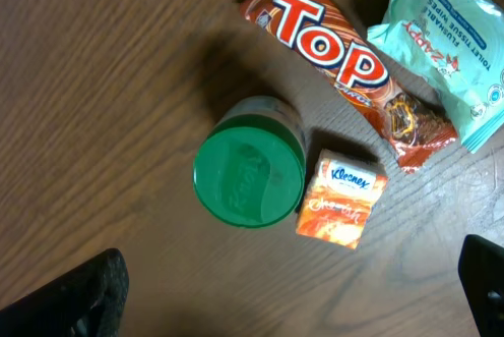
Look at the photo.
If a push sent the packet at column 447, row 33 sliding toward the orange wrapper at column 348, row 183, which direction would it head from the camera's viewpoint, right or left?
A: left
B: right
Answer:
A: left
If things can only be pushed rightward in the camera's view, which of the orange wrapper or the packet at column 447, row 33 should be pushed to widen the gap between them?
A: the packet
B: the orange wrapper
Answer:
A: the packet
